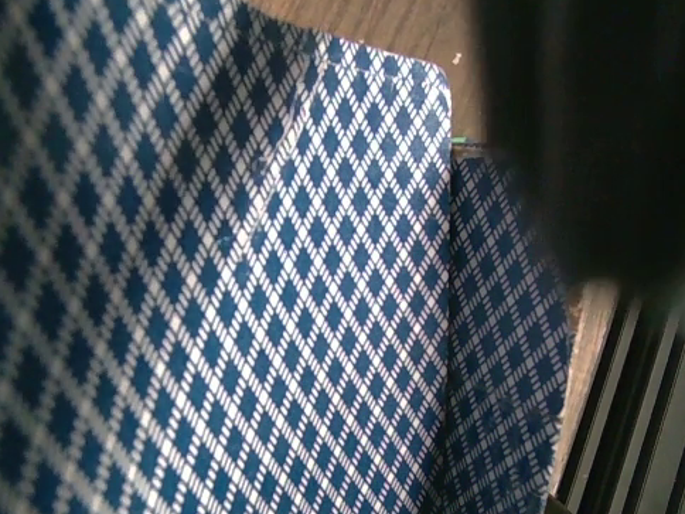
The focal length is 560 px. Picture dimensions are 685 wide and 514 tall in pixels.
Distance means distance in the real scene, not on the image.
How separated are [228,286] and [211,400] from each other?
0.011 meters

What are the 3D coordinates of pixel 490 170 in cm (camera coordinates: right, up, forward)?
(1.7, 1.0, 6.3)

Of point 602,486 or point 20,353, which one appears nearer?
point 20,353

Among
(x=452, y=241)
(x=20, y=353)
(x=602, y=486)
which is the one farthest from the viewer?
(x=602, y=486)

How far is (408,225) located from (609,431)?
35.3cm

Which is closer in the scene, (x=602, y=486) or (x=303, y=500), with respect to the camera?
(x=303, y=500)

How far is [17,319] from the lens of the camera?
0.043m

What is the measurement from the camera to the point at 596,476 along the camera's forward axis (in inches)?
13.58

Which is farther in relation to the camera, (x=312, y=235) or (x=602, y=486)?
(x=602, y=486)

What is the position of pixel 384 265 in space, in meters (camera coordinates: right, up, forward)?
(0.005, -0.001, 0.064)

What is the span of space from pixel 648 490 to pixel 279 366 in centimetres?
37.1

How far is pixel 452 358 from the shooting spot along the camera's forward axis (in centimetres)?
6.9

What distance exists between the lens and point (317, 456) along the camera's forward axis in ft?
0.196

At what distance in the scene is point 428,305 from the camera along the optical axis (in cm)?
6.8

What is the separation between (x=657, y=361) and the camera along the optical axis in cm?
35.0

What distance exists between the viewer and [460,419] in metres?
0.068

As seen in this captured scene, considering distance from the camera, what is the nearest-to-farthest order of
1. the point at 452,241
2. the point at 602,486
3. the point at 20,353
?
the point at 20,353 → the point at 452,241 → the point at 602,486

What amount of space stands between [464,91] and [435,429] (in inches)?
12.97

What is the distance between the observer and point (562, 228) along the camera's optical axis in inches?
2.22

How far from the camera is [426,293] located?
6.8 cm

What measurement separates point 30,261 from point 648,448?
0.391 meters

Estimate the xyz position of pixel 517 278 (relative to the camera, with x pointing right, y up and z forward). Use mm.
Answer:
(19, -2, 61)

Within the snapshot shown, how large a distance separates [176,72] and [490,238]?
0.122 feet
